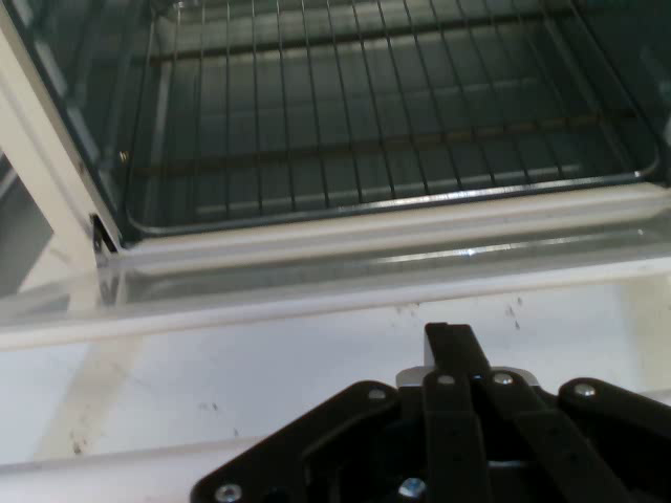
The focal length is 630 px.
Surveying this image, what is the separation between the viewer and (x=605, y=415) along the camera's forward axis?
0.13 metres

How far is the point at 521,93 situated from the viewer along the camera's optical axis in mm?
490

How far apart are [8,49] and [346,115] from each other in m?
0.25

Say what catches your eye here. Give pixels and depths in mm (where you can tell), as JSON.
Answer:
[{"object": "rack", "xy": [388, 116], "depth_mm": 486}, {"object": "door glass", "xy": [315, 355]}]

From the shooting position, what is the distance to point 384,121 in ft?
1.59

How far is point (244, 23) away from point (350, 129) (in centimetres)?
18.4

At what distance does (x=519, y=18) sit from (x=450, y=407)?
19.76 inches

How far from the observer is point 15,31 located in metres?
0.30

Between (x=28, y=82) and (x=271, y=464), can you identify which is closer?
(x=271, y=464)

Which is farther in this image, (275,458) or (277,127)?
(277,127)

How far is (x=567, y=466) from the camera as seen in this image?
102 millimetres

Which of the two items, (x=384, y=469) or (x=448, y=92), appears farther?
(x=448, y=92)

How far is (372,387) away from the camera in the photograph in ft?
0.45

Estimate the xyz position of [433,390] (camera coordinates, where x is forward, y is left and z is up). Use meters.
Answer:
(0.132, -0.020, -0.029)

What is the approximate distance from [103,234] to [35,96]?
0.09 metres

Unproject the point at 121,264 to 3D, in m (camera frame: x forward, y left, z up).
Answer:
(0.397, 0.134, -0.009)

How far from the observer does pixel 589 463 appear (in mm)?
103

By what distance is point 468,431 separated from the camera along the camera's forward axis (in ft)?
0.37
